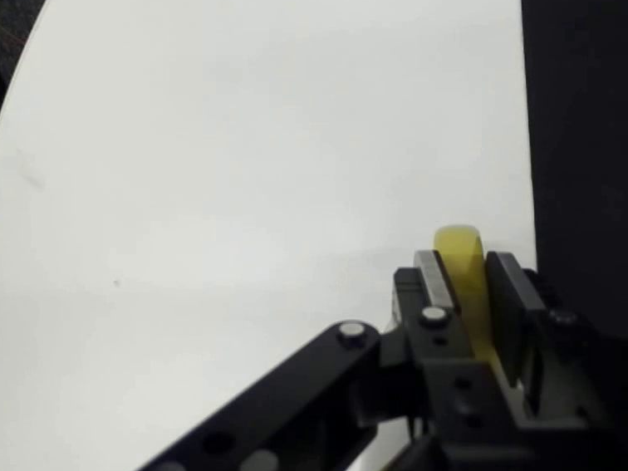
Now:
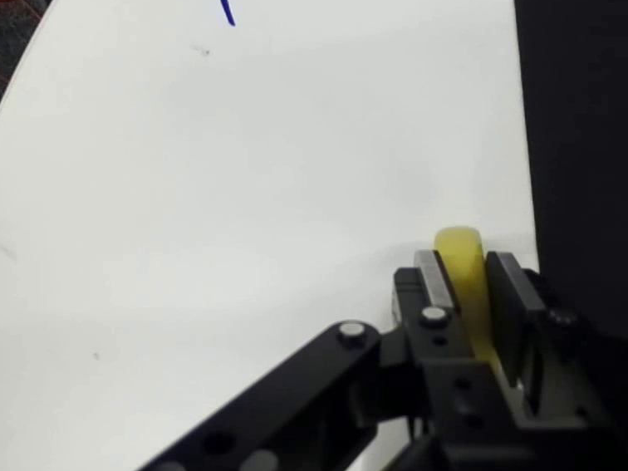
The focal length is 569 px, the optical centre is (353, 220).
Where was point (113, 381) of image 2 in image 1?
[132, 310]
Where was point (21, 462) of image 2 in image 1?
[44, 388]
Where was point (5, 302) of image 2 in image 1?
[31, 234]
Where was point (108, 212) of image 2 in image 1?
[130, 146]
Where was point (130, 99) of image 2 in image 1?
[153, 36]
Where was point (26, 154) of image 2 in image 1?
[52, 89]
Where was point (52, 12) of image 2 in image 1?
out of view
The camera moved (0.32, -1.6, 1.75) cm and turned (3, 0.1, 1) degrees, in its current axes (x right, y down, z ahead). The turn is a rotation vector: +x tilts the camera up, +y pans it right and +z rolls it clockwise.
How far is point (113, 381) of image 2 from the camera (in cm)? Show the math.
Match in image 1: (132, 310)
Lens distortion: small
Corrected for the turn = (132, 310) rotated by (-3, -0.1, -1) degrees = (131, 345)
Disparity in y = 345 - 381 = -36 px
Pixels from centre = 345 - 220 = 125 px
Depth = (focal length * move down - pixels from centre * move ahead) / disparity = (569 * (-1.6) - 125 * 1.75) / (-36) = (-910.4 - 218.75) / (-36) = -1129.15 / (-36) = 31.4 cm
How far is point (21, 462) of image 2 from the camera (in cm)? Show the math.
Match in image 1: (44, 388)
Lens distortion: small
Corrected for the turn = (44, 388) rotated by (-3, -0.1, -1) degrees = (41, 427)
Disparity in y = 427 - 462 = -35 px
Pixels from centre = 427 - 220 = 207 px
Depth = (focal length * move down - pixels from centre * move ahead) / disparity = (569 * (-1.6) - 207 * 1.75) / (-35) = (-910.4 - 362.25) / (-35) = -1272.65 / (-35) = 36.4 cm
